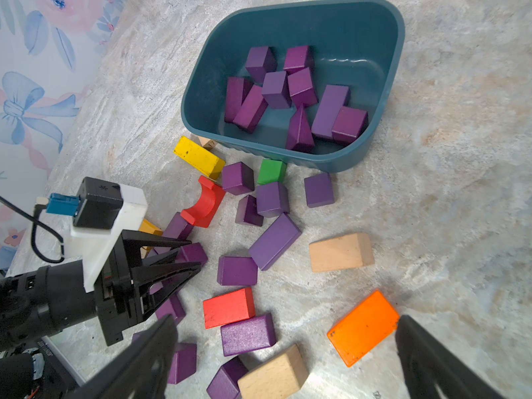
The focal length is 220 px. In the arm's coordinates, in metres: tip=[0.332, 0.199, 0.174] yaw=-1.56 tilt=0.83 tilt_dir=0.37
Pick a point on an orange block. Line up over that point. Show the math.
Orange block: at (363, 327)
Where the gripper would land: (345, 296)
Error right in the image ≈ 0.019 m
Error up in the image ≈ -0.021 m
Image right, in the arm's axes = (cos(yaw), sin(yaw)) = (cos(-1.56), sin(-1.56)) = (0.011, -1.000)
Image up, in the arm's axes = (-sin(yaw), cos(yaw)) = (1.000, 0.011)
Move = error right × image right + error up × image up = 0.019 × (0.011, -1.000) + (-0.021) × (1.000, 0.011) = (-0.021, -0.019) m
New position = tip + move = (0.332, 0.199) + (-0.021, -0.019) = (0.311, 0.180) m
Distance to move = √((-0.021)² + (-0.019)²) = 0.028 m
Lined up before moving (within 0.02 m)? 0.028 ≥ 0.02, so no
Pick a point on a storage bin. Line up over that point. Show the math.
Storage bin: at (206, 86)
Where the gripper would land: (345, 296)
Error right in the image ≈ -0.158 m
Error up in the image ≈ 0.242 m
Image right, in the arm's axes = (cos(yaw), sin(yaw)) = (cos(-1.56), sin(-1.56)) = (0.011, -1.000)
Image up, in the arm's axes = (-sin(yaw), cos(yaw)) = (1.000, 0.011)
Move = error right × image right + error up × image up = -0.158 × (0.011, -1.000) + 0.242 × (1.000, 0.011) = (0.240, 0.161) m
New position = tip + move = (0.332, 0.199) + (0.240, 0.161) = (0.572, 0.360) m
Distance to move = √(0.240² + 0.161²) = 0.289 m
Lined up before moving (within 0.02 m)? 0.289 ≥ 0.02, so no
